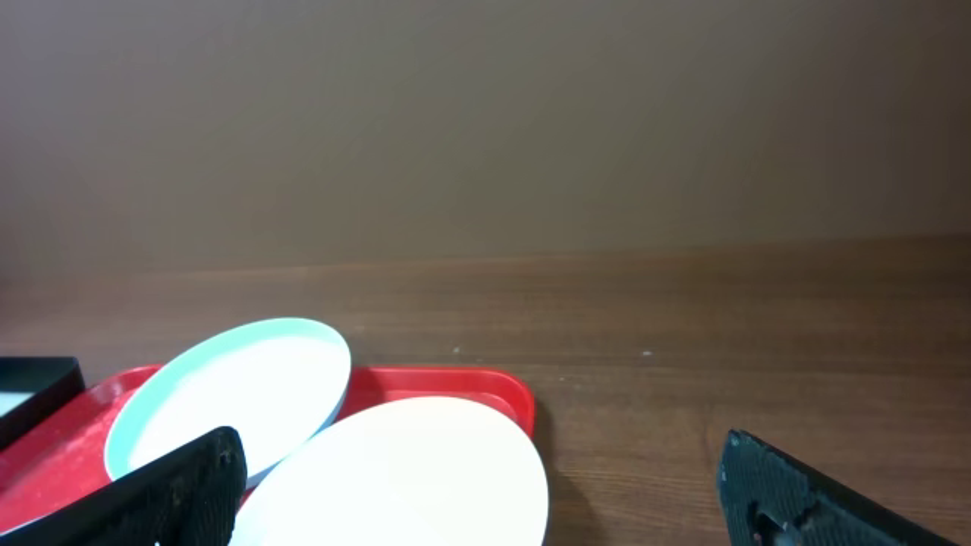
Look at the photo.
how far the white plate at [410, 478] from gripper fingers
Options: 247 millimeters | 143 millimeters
247 millimeters
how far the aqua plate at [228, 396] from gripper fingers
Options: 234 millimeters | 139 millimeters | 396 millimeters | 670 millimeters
396 millimeters
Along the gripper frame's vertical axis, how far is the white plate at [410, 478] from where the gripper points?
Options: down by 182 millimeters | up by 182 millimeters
down by 182 millimeters
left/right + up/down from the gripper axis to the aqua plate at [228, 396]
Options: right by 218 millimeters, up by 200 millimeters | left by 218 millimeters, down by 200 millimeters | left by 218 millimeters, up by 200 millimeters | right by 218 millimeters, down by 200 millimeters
left by 218 millimeters, down by 200 millimeters
